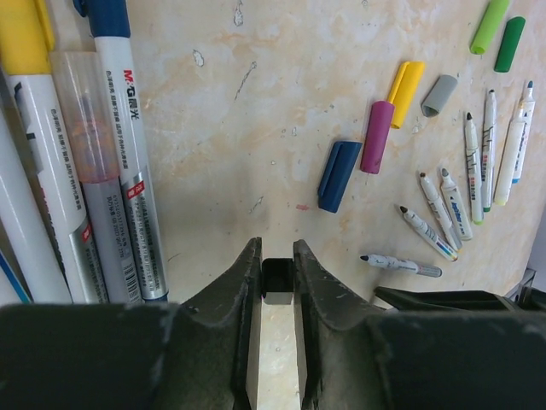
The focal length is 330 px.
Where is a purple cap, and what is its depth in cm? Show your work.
Location: (381, 111)
Opposite edges: (367, 171), (384, 101)
Size in pixels = sqrt((384 - 367)^2 + (171 - 101)^2) = 72 px
Actual size: about 4.1 cm
Distance = focal length * actual size / size in pixels = 330 * 4.1 / 72 = 18.8 cm
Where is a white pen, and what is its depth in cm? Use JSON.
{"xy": [415, 222], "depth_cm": 25.4}
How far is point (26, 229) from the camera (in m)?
0.098
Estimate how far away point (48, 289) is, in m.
0.107
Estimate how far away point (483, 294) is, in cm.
23.4
